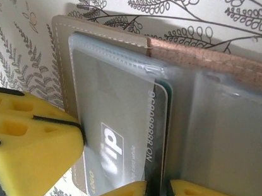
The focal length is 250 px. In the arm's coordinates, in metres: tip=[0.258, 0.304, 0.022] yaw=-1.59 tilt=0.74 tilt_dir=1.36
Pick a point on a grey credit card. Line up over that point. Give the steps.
Grey credit card: pixel (121, 112)
Going straight down, the gripper lands at: (159, 190)
Offset right in the picture: about -0.020 m
Offset up in the picture: about 0.028 m
Picture right, in the arm's axes = (cos(yaw), sin(yaw)) = (cos(-1.59), sin(-1.59)) = (-0.019, -1.000)
Picture up, in the arm's axes = (-sin(yaw), cos(yaw)) = (1.000, -0.019)
Move = offset right * picture right + offset up * picture up = -0.020 * (-0.019, -1.000) + 0.028 * (1.000, -0.019) = (0.028, 0.019) m
New position = tip + move = (0.258, 0.304) + (0.028, 0.019) = (0.286, 0.323) m
Distance to move = sqrt(0.028^2 + 0.019^2) = 0.034 m
Already lined up (within 0.02 m)? 0.034 >= 0.02, so no
